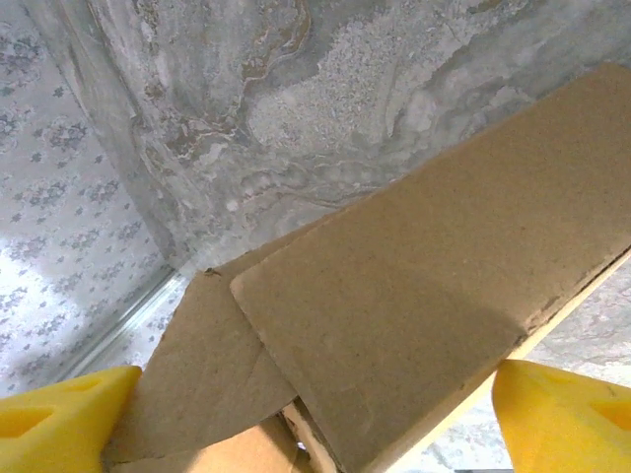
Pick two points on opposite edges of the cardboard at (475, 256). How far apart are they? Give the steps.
True span: about 5.3 cm
Endpoints: (422, 168), (526, 338)
Apparent span = sqrt((526 - 422)^2 + (338 - 168)^2) = 199 px
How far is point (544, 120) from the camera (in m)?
0.122
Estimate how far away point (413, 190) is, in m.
0.106
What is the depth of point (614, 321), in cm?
22.6
